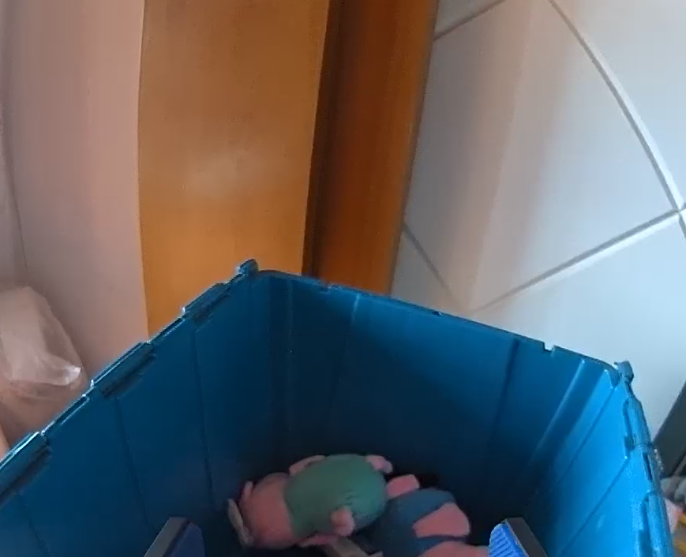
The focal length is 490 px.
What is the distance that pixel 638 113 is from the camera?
0.620 meters

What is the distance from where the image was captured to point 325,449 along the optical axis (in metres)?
0.561

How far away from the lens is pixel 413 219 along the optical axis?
0.803m

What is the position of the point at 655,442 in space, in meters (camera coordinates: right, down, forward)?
(0.585, 0.272, 0.732)

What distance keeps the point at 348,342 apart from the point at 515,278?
0.396 meters

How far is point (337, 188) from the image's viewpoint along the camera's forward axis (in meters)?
0.713

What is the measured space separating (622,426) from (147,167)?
745mm

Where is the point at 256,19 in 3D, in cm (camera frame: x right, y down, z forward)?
(-11.6, -37.0, 60.7)

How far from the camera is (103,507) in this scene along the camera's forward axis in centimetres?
29.0

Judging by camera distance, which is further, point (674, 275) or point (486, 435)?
point (674, 275)

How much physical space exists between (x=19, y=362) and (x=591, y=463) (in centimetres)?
108.8

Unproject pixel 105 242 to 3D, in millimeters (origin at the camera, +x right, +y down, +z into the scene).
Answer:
(-554, -109, 1056)

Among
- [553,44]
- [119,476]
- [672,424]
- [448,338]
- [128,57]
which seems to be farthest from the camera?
[128,57]

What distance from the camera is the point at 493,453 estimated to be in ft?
1.611

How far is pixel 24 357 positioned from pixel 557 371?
1.038 metres

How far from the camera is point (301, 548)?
47.7 cm

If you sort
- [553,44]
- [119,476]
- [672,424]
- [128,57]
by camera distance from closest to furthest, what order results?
[119,476], [553,44], [672,424], [128,57]

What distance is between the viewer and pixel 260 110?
0.655 m

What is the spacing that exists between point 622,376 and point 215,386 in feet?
1.253

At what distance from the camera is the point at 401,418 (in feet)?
1.684

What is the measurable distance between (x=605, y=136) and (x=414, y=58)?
30.9 cm

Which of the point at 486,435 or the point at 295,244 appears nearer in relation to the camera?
the point at 486,435

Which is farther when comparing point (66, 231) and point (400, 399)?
point (66, 231)
